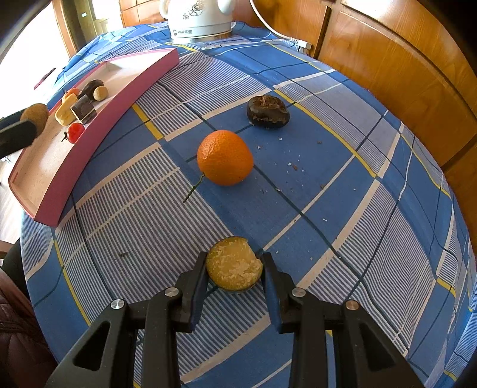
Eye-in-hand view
For the dark brown fruit at (267, 111) to get to the cloth at (365, 223), it must be dragged across the image to the right.
Compared with the cloth at (365, 223), the yellow fruit at (234, 268) sits to the left in the photo.
Relative to the cloth at (365, 223), the orange at (224, 156) is on the left in the image.
the depth move for the yellow fruit at (234, 268) to reach the dark brown fruit at (267, 111), relative to the camera, is farther
the on-screen vertical direction for getting the orange at (224, 156) to the cloth at (365, 223) is down
